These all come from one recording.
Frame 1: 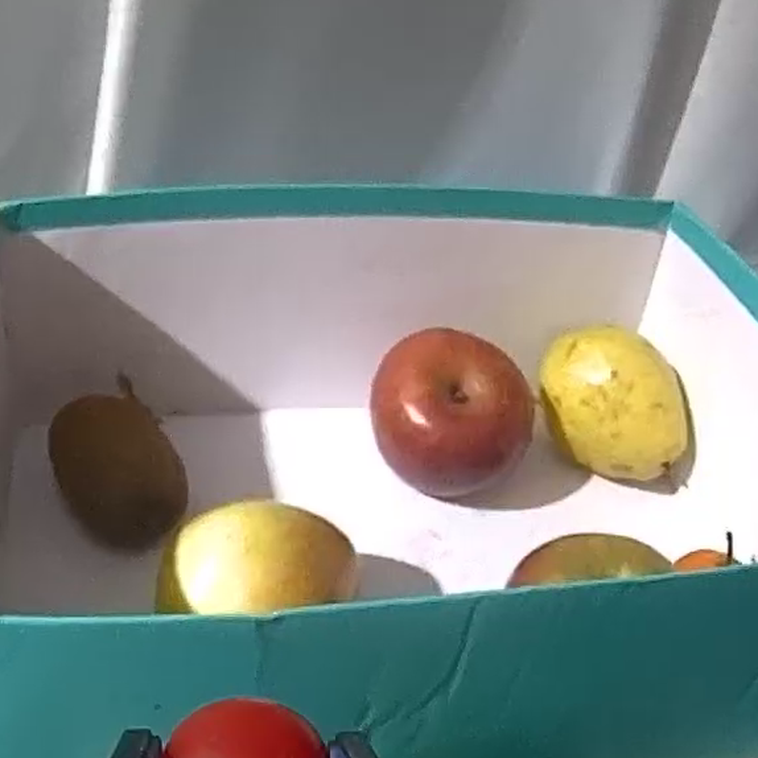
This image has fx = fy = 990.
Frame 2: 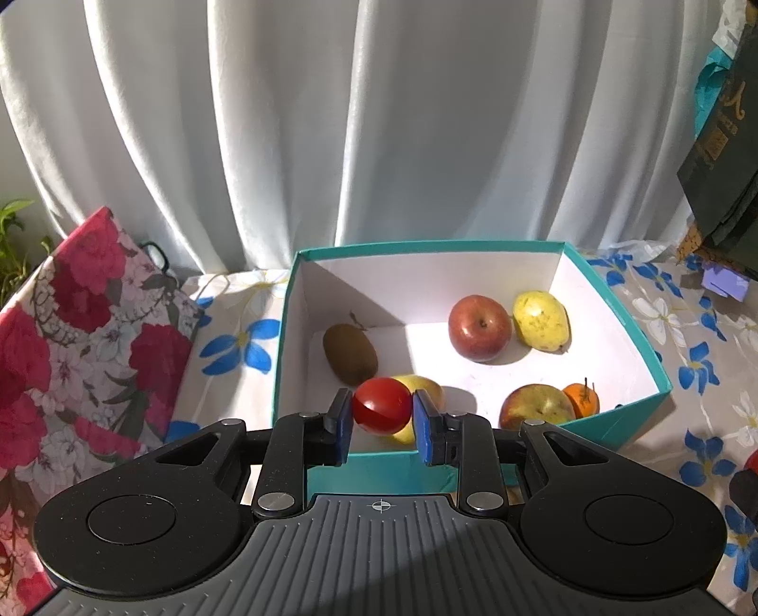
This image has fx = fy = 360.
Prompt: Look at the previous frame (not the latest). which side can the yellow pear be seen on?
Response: Left.

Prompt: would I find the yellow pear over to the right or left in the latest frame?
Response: Right.

